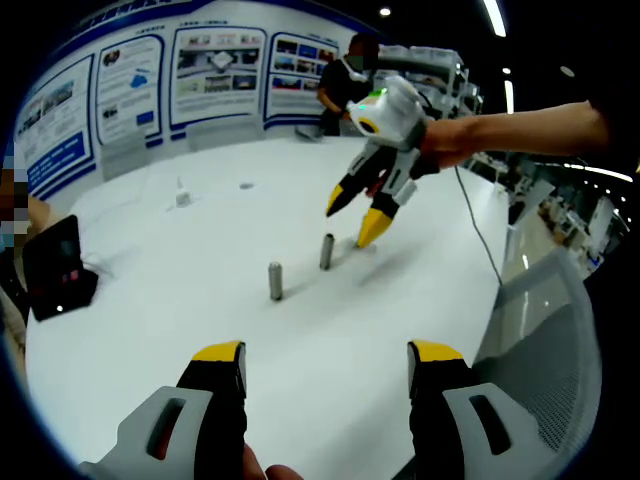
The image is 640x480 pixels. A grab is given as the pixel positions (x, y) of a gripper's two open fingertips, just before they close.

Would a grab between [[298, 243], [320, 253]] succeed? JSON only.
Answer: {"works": false, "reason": "finger_hits_object"}

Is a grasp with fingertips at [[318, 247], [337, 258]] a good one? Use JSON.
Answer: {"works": true}

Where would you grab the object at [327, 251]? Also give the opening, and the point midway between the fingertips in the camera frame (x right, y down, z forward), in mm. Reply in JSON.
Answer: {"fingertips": [[314, 251], [339, 255]], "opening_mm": 36, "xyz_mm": [4, 12, 298]}

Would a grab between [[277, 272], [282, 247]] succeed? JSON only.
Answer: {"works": false, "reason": "misses"}

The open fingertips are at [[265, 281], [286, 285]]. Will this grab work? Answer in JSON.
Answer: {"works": true}

